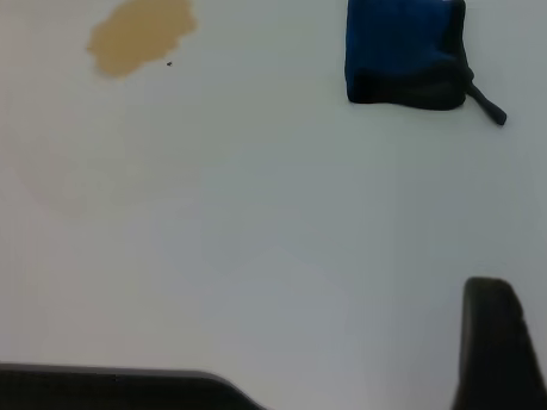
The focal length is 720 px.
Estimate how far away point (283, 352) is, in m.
0.467
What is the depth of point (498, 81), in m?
0.578
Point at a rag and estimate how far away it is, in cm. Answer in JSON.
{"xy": [402, 42], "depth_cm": 58.3}
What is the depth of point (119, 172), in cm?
54.3
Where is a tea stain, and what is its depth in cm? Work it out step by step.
Location: (143, 32)
Opposite edges: (94, 55), (190, 7)
Apparent size = √((190 - 94)² + (55 - 7)²) = 107 px
Real size ≈ 9.0 cm
Depth = focal length · real size / apparent size = 720 · 9.0 / 107 = 60.6 cm
